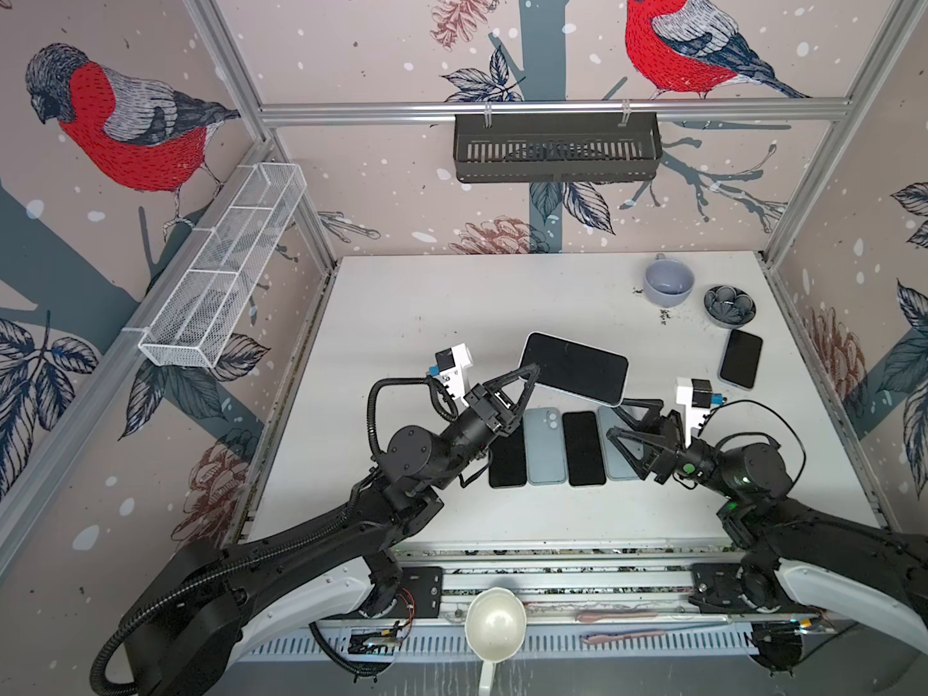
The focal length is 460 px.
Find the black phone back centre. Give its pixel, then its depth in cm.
(585, 462), 88.4 cm
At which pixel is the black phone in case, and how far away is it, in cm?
(504, 471), 87.1 cm
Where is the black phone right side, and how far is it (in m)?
(740, 364), 1.017 m
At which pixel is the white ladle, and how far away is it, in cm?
(495, 618), 71.4 cm
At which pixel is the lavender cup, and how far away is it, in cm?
(668, 283), 114.6 cm
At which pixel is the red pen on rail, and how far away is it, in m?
(618, 636), 0.696 m
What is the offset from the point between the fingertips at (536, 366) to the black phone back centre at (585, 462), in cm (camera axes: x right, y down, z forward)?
9.8, 21.6, 22.6
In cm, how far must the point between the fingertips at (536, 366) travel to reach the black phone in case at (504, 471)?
31.7
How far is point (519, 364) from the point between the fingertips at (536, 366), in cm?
2.4
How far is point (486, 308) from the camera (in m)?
1.155
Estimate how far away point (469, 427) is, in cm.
61.9
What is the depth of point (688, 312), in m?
1.132
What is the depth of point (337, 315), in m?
1.150
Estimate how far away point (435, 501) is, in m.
0.602
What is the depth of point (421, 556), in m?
0.807
